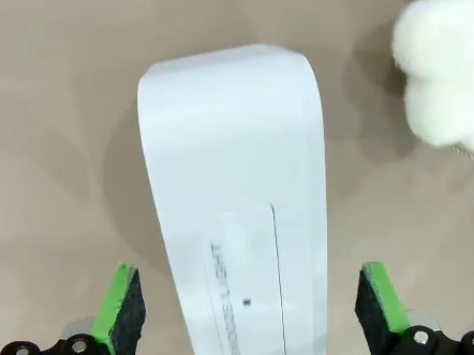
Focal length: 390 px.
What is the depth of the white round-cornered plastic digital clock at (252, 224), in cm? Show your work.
True size ≈ 4.5 cm
Endpoints: (163, 237), (326, 214)
Size in pixels = √((326 - 163)² + (237 - 214)²) = 165 px
Depth = focal length × true size / size in pixels = 390 × 4.5 / 165 = 10.6 cm
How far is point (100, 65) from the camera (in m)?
0.15
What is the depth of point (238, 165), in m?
0.10
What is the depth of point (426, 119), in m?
0.15
